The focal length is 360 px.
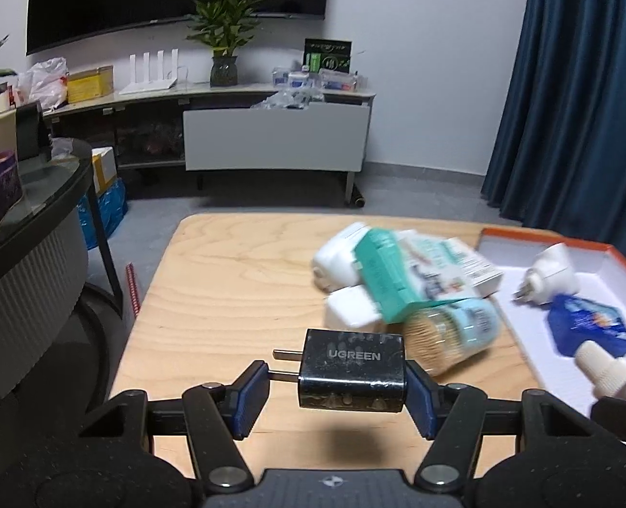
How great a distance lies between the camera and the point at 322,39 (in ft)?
4.231

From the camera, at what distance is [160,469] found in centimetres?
5.5

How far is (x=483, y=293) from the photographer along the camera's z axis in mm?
329

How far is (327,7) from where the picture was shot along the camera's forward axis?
1.291 meters

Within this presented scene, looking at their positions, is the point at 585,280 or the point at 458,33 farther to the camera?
the point at 458,33

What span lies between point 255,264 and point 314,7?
1.347m

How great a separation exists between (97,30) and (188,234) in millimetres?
1463

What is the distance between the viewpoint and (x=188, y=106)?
1.145m

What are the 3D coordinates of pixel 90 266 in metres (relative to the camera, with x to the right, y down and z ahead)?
(-0.701, 0.022, 0.976)

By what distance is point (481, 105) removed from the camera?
1.547m

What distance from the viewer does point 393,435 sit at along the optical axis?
0.690 feet

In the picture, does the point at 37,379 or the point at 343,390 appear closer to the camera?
the point at 343,390

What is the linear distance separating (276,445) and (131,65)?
5.353ft

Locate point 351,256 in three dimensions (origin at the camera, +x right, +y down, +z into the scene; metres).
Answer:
(0.033, 0.002, 0.307)

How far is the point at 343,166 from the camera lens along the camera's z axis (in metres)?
1.210

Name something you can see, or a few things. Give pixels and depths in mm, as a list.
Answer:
- black charger (352,376): 127 mm
- table (222,296): 322 mm

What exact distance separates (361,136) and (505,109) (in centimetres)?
84.9

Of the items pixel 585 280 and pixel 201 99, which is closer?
pixel 585 280
